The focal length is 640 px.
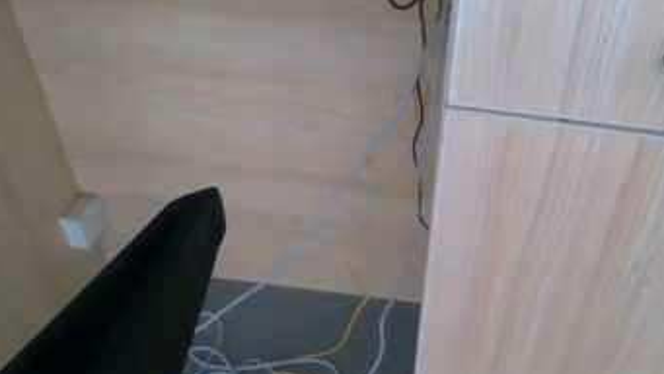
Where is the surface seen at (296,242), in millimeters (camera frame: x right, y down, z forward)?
(-67, 119, 1356)

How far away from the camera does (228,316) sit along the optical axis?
140.0cm

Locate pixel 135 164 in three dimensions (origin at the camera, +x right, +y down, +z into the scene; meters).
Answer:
(-0.373, -0.039, 1.318)

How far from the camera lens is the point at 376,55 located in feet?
3.443

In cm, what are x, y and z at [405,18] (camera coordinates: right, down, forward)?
(11.8, -25.8, 100.2)

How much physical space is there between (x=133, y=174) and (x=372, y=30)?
23.32 inches

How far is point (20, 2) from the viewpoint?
1.148 metres

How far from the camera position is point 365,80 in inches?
42.67

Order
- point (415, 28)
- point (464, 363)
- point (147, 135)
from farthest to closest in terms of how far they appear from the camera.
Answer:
1. point (147, 135)
2. point (415, 28)
3. point (464, 363)

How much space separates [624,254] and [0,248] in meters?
1.063

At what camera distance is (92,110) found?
1256mm

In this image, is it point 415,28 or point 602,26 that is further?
point 415,28

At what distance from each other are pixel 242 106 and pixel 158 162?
238mm

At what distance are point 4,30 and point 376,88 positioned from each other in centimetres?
60.9

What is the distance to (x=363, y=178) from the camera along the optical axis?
1.208 meters

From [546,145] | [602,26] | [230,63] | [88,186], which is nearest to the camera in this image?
[602,26]

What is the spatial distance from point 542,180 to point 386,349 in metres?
0.811

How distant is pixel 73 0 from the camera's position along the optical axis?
1124 millimetres

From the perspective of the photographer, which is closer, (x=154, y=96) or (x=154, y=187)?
(x=154, y=96)

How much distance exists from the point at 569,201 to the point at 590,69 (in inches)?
5.25

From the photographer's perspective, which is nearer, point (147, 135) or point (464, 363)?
point (464, 363)

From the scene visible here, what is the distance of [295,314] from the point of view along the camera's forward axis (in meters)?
1.381

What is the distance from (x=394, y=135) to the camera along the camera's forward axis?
1.131 m
